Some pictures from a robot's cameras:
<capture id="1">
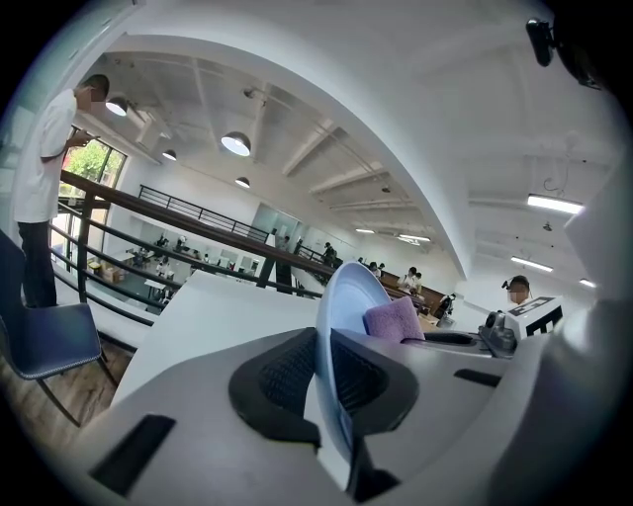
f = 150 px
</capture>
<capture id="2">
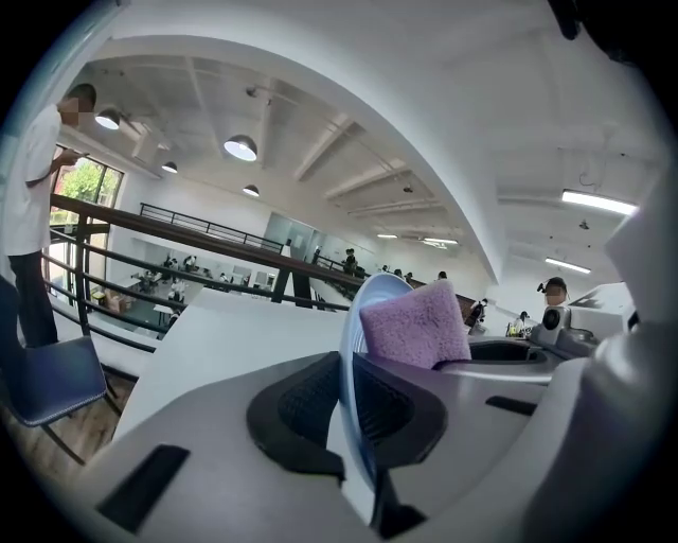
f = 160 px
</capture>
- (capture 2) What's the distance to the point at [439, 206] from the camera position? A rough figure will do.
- 12 ft
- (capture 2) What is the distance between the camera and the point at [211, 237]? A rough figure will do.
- 2 ft
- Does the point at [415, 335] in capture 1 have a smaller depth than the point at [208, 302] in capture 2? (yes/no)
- Yes
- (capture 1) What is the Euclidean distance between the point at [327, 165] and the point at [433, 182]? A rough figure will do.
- 12 ft
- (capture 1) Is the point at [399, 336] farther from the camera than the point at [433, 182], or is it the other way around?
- The point at [433, 182]
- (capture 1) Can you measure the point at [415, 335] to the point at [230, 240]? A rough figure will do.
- 3 ft
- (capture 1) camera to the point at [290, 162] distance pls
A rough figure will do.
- 16 ft
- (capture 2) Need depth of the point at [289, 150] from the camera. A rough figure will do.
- 13 ft
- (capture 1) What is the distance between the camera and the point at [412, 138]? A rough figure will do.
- 4 ft
